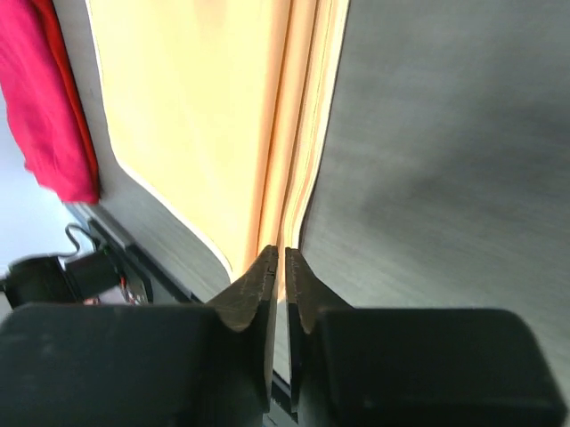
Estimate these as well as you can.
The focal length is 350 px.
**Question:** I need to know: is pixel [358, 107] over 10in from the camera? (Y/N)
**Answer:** N

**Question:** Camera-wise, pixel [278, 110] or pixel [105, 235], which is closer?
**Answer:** pixel [278, 110]

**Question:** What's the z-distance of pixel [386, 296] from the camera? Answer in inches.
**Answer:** 6.3in

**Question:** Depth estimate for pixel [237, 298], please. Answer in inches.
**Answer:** 3.5in

